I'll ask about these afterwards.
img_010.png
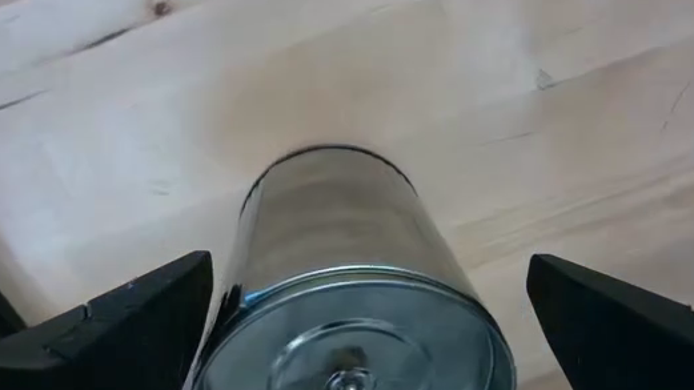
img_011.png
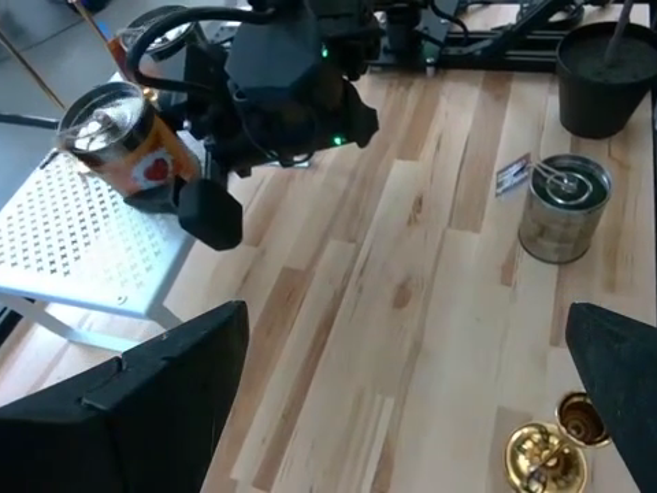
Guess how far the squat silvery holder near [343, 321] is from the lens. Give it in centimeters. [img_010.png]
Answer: 8.9 centimetres
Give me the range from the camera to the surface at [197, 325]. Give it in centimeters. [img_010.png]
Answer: 9.6 centimetres
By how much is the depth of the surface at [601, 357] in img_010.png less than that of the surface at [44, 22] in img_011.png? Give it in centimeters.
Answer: 319.5 centimetres
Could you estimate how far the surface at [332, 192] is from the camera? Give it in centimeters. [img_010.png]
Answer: 12.7 centimetres
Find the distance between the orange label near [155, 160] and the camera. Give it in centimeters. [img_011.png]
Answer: 37.9 centimetres
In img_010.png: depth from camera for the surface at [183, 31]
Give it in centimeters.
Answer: 14.5 centimetres
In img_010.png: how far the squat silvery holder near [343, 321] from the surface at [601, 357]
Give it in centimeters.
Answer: 5.0 centimetres
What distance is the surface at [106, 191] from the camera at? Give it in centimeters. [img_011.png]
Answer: 46.4 centimetres
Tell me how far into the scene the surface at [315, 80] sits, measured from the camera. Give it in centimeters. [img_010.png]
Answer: 15.5 centimetres
